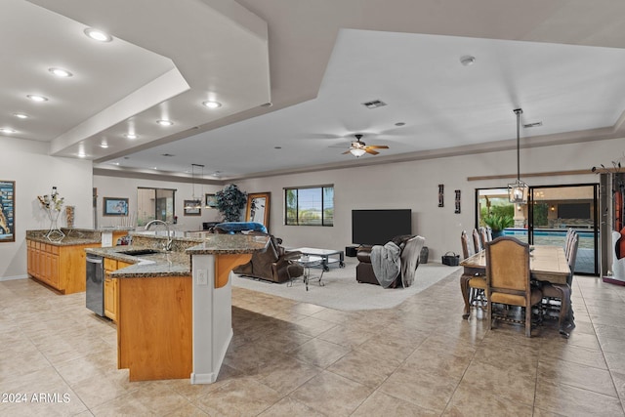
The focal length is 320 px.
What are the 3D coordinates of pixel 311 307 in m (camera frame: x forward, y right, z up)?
(4.46, -0.02, -1.39)

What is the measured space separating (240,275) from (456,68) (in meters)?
5.33

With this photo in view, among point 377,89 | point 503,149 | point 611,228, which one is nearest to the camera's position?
point 377,89

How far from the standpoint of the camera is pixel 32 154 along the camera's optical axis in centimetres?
624

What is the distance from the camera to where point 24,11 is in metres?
2.36

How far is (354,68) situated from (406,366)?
9.93 ft

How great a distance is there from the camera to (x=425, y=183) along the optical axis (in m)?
8.38

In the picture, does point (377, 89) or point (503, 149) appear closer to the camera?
point (377, 89)

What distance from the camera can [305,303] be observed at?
4656 mm

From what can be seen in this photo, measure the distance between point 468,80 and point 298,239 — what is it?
8247mm

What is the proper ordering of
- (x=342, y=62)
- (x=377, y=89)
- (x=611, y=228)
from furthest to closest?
(x=611, y=228) > (x=377, y=89) > (x=342, y=62)

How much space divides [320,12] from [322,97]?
236cm

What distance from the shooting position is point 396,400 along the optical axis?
7.38 ft

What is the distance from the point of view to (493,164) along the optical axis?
24.1ft

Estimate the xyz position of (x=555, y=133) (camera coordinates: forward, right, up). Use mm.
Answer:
(6188, 4753, 1473)

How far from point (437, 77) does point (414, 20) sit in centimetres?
191

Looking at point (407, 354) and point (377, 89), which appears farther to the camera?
point (377, 89)

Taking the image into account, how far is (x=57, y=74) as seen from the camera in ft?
11.3

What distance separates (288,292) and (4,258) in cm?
549

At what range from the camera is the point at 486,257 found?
3561 millimetres

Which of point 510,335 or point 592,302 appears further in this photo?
point 592,302

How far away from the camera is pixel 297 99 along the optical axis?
11.8ft

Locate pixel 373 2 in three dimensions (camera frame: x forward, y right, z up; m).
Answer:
(1.88, 0.36, 1.22)
